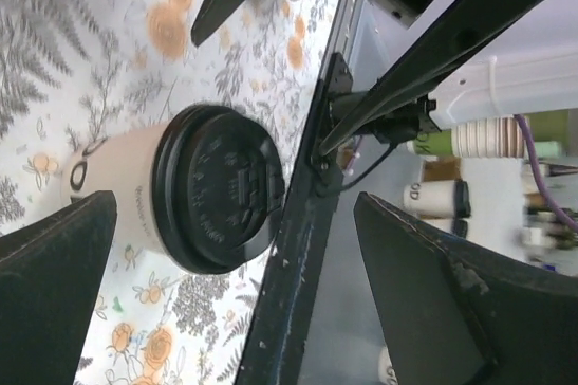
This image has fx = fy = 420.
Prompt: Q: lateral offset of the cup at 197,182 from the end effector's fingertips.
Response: About 18 millimeters to the left, I think.

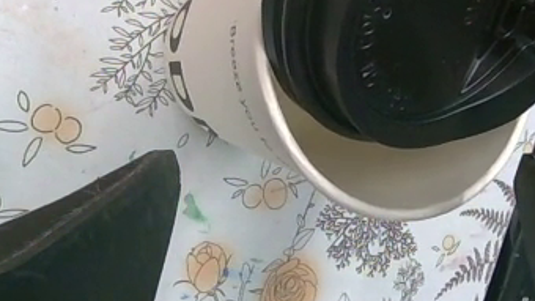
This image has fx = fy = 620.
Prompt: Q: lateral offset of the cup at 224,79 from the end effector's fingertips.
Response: About 31 millimeters to the left, I think.

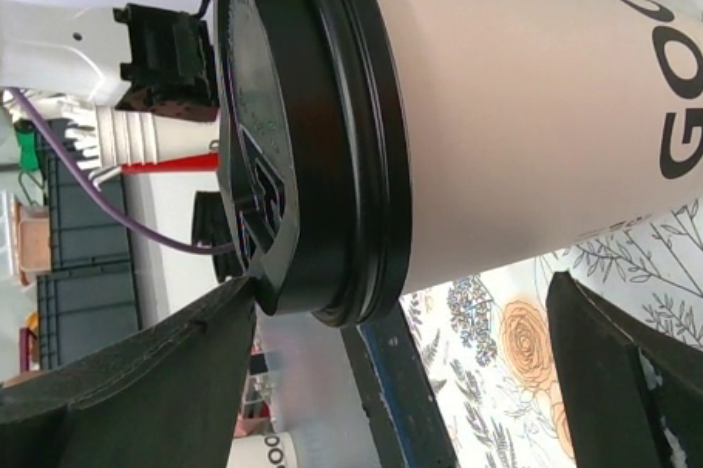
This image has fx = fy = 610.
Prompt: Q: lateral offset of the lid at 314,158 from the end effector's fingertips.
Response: About 15 millimeters to the left, I think.

